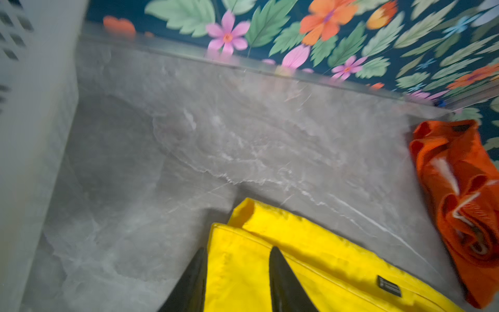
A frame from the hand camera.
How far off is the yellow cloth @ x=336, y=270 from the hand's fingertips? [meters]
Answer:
0.192
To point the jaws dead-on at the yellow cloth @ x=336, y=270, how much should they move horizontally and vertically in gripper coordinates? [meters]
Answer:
right by 0.124 / down by 0.127
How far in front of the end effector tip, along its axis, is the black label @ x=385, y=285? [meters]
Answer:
0.077
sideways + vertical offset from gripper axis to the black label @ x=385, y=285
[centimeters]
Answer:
right by 20.5 / down by 16.7
